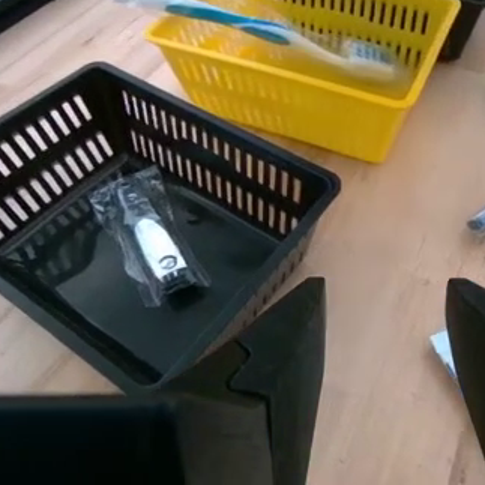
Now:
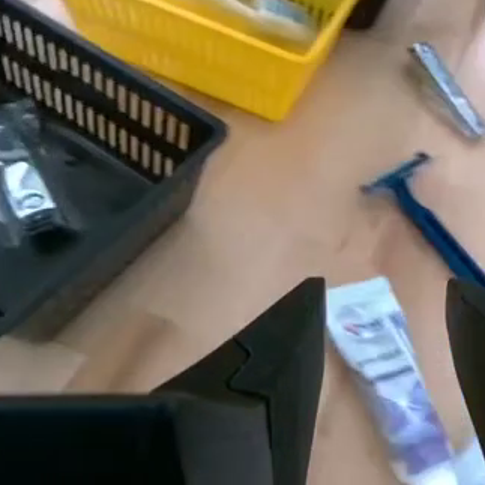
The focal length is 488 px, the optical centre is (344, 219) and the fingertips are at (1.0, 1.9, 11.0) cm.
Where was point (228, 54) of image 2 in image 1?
[327, 106]
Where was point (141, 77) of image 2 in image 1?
[253, 139]
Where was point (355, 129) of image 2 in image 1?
[454, 163]
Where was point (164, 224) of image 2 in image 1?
[284, 276]
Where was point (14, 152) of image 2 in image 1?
[146, 217]
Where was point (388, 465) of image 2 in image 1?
out of view
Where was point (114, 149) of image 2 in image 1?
[231, 205]
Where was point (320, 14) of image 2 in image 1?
[407, 53]
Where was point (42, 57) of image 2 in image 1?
[166, 129]
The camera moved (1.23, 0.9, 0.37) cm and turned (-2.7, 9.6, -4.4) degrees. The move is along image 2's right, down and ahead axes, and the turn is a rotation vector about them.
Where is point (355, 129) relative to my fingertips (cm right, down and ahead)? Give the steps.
Same point in image 1: (454, 163)
Lens distortion: small
With the camera's turn undone = (454, 163) rotated by (2.7, -9.6, 4.4) degrees = (376, 147)
Parallax in x = 376 - 355 = 21 px
Pixels from centre = 376 - 344 = 32 px
Depth = (focal length * move right - pixels from centre * move ahead) / parallax = (488 * 1.23 - 32 * 0.37) / 21 = (600.24 - 11.84) / 21 = 588.4 / 21 = 28.0 cm
Right of the camera = (x - centre x) * depth / focal length = (355 - 344) * 28.0 / 488 = 0.6 cm
Down from the camera = (y - centre y) * depth / focal length = (129 - 219) * 28.0 / 488 = -5.2 cm
Offset = (right, down, depth) - fingertips = (0.6, -5.2, 28.0) - (1.0, 1.9, 11.0) = (-0.4, -7.1, 17.0) cm
Between the fingers? no
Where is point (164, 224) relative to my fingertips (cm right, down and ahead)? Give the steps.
Same point in image 1: (284, 276)
Lens distortion: small
With the camera's turn undone = (284, 276) rotated by (2.7, -9.6, 4.4) degrees = (195, 246)
Parallax in x = 195 - 164 = 31 px
Pixels from centre = 195 - 344 = -149 px
Depth = (focal length * move right - pixels from centre * move ahead) / parallax = (488 * 1.23 - (-149) * 0.37) / 31 = (600.24 - (-55.13)) / 31 = 655.37 / 31 = 21.1 cm
Right of the camera = (x - centre x) * depth / focal length = (164 - 344) * 21.1 / 488 = -7.8 cm
Down from the camera = (y - centre y) * depth / focal length = (224 - 219) * 21.1 / 488 = 0.2 cm
Offset = (right, down, depth) - fingertips = (-7.8, 0.2, 21.1) - (1.0, 1.9, 11.0) = (-8.8, -1.7, 10.1) cm
Between the fingers? no
